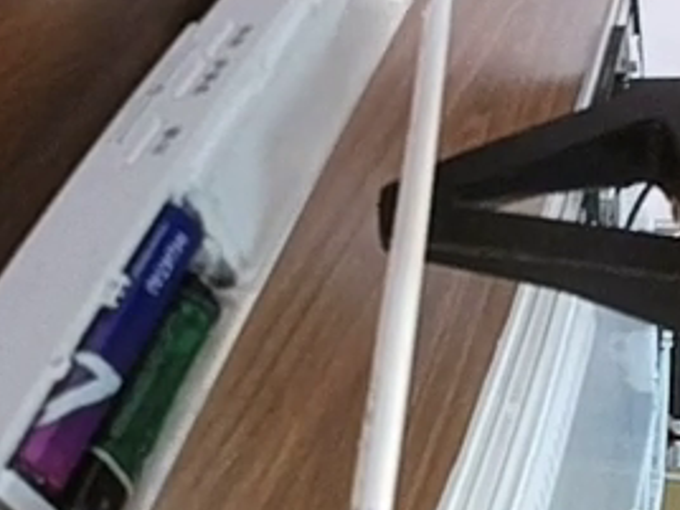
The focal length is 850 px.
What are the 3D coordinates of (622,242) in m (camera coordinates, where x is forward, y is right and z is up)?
(0.139, 0.048, 0.002)

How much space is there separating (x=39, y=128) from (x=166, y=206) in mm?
25

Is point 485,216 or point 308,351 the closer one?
point 485,216

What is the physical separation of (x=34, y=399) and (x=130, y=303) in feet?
0.065

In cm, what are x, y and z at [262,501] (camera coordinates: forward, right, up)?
(18.1, -1.7, -5.4)

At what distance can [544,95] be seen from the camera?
1.348 ft

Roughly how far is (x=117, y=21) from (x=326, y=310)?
0.306 ft

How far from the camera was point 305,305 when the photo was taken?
0.644 feet

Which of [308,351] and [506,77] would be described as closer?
[308,351]

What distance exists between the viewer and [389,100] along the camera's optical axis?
0.776 feet

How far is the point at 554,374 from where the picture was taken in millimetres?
422

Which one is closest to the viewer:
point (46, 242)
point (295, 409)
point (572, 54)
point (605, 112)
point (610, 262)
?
point (46, 242)

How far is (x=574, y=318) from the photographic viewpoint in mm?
465

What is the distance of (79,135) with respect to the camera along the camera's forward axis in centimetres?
12.8

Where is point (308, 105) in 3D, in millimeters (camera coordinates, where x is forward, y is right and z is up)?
(146, -5, 26)

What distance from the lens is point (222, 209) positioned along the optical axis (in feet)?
0.408

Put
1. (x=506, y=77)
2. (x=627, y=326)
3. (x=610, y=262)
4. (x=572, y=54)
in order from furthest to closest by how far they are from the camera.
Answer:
(x=627, y=326)
(x=572, y=54)
(x=506, y=77)
(x=610, y=262)

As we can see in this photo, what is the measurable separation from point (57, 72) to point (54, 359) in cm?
4.9

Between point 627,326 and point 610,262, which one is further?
point 627,326

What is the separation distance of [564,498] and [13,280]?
421 mm

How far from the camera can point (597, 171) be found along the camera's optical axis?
16.7cm

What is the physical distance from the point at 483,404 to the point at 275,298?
164 mm

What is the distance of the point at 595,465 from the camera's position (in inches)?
22.13
